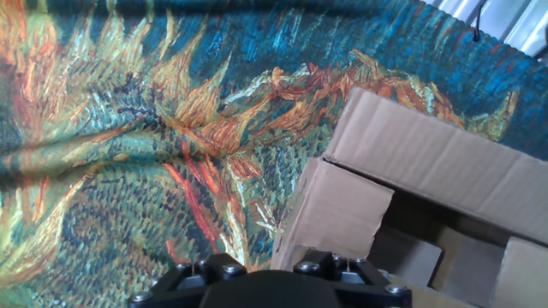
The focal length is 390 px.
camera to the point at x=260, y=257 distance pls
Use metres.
Its depth is about 0.399 metres.
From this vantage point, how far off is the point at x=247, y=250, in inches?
That's 15.8 inches.
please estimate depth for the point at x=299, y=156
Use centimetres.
Roughly 40.3 centimetres from the viewpoint.
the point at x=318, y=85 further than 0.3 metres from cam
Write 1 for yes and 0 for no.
1
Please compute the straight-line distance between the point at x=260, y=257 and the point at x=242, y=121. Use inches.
The distance is about 5.9 inches.
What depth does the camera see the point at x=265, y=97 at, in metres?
Maybe 0.401 metres.
